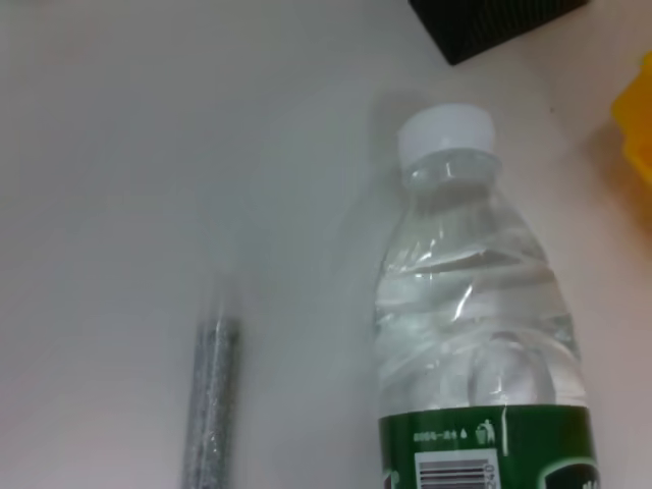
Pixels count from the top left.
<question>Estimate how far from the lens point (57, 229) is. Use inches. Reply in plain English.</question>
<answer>From the lens, point (57, 229) is about 8.5 inches away.</answer>
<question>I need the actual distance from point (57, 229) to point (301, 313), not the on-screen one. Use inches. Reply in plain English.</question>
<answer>The distance from point (57, 229) to point (301, 313) is 3.5 inches.</answer>
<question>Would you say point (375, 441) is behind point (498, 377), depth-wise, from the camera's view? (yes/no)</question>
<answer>yes</answer>
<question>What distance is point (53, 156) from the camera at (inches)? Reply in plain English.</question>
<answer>Along the camera's viewing axis, point (53, 156) is 8.8 inches out.</answer>
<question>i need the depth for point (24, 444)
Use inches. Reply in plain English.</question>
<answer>Measured from the camera, point (24, 444) is 7.7 inches away.</answer>
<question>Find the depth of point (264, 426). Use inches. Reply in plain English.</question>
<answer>The camera is separated from point (264, 426) by 7.9 inches.</answer>
